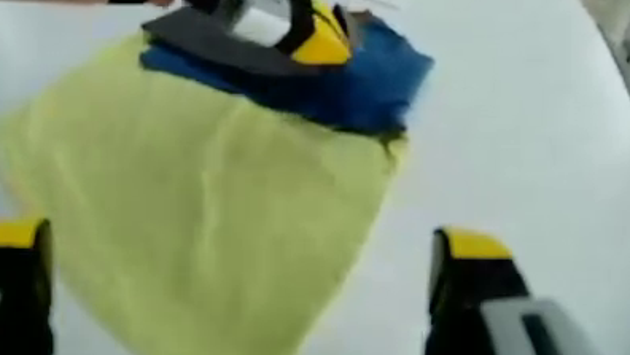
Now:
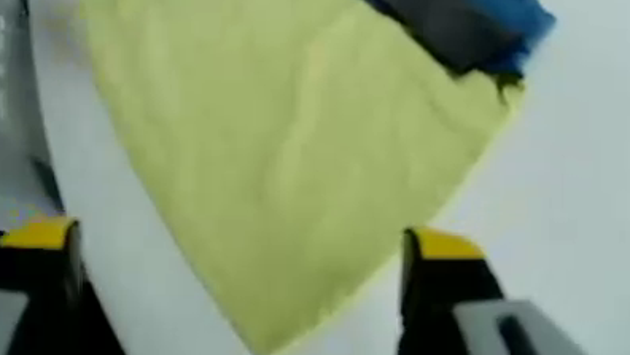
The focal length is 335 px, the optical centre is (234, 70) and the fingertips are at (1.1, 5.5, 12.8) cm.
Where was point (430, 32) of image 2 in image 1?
[310, 112]
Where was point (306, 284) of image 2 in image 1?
out of view
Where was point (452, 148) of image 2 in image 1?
[350, 211]
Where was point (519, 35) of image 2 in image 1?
[397, 90]
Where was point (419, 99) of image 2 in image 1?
[311, 174]
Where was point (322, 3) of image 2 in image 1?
[207, 107]
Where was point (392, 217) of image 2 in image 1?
[305, 289]
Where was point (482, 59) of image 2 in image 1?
[364, 124]
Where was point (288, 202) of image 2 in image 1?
[212, 293]
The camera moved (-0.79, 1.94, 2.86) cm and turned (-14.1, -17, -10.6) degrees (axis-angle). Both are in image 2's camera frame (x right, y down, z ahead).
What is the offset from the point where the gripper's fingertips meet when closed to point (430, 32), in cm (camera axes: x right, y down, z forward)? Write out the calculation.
Match in image 1: (310, 112)
Lens distortion: too large to triangulate
Depth by eye ≈ 23.6 cm
Right of the camera ≈ 15.8 cm
Down from the camera ≈ -3.1 cm
From the fingertips = (right, down, depth) − fingertips = (15.8, -3.1, 23.6) − (1.1, 5.5, 12.8) = (14.7, -8.6, 10.8) cm
Between the fingers? no
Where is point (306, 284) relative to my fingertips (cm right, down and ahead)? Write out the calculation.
Match in image 1: out of view, so can't triangulate
Depth by eye ≈ 14.3 cm
Right of the camera ≈ 3.7 cm
Down from the camera ≈ 10.9 cm
From the fingertips = (right, down, depth) − fingertips = (3.7, 10.9, 14.3) − (1.1, 5.5, 12.8) = (2.6, 5.4, 1.5) cm
Between the fingers? no
